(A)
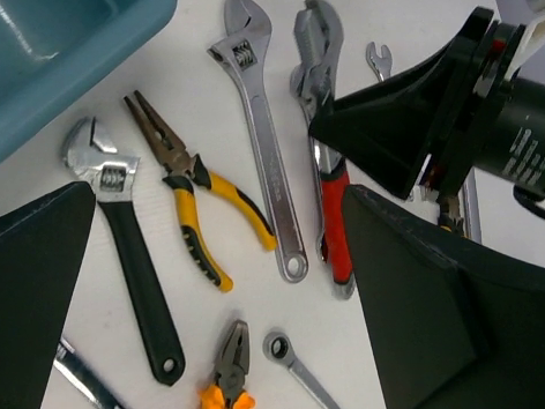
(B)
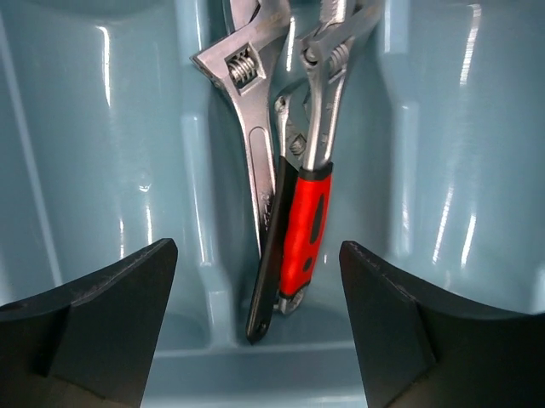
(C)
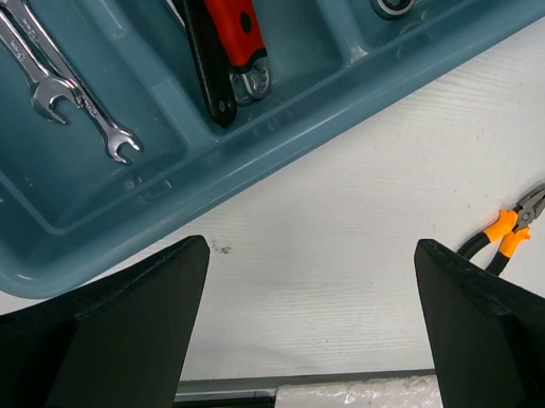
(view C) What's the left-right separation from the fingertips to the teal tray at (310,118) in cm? Left: 0.4 cm.
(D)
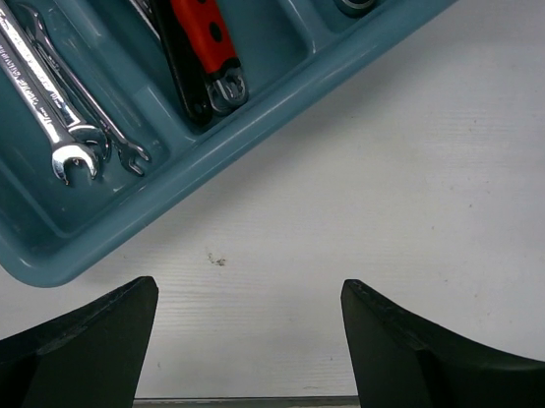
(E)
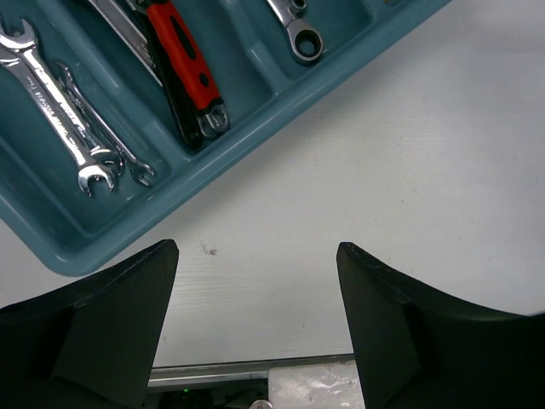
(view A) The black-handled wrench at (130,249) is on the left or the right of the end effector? Left.
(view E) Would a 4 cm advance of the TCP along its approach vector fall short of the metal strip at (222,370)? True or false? False.
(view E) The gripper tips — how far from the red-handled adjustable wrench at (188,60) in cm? 23.3 cm.
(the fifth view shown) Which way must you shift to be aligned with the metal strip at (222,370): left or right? Left.
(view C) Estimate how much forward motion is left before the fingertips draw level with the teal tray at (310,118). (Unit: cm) 11.1 cm.
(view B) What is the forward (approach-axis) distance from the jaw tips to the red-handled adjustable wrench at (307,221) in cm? 5.5 cm.
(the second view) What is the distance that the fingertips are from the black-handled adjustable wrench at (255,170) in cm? 8.4 cm.
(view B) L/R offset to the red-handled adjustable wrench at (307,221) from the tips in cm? Right: 3.1 cm.
